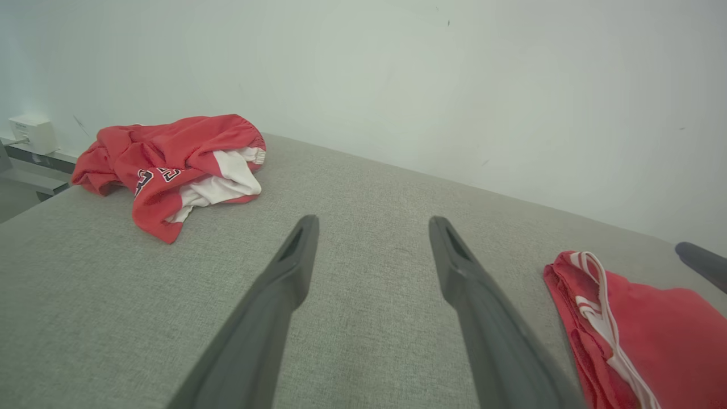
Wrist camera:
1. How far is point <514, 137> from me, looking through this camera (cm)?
60.5 centimeters
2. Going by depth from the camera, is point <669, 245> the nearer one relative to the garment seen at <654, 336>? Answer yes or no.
No
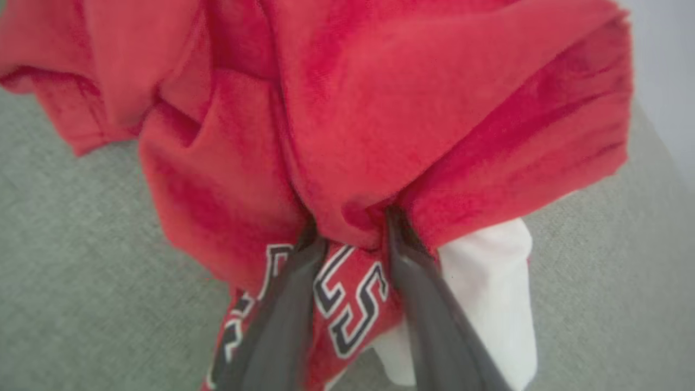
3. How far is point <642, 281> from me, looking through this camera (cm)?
12.6 centimeters
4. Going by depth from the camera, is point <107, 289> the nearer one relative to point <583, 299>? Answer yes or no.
Yes
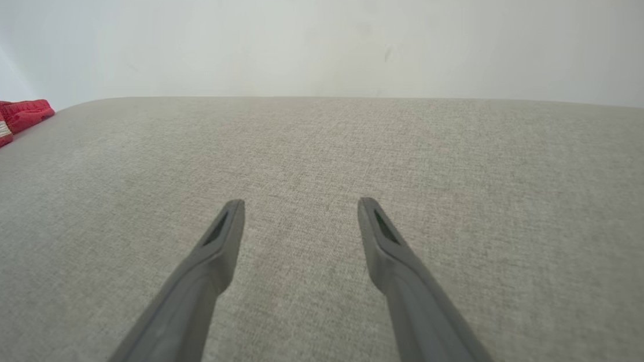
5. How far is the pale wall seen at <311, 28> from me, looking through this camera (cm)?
44.1 centimeters
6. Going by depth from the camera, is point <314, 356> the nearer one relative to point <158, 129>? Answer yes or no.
Yes
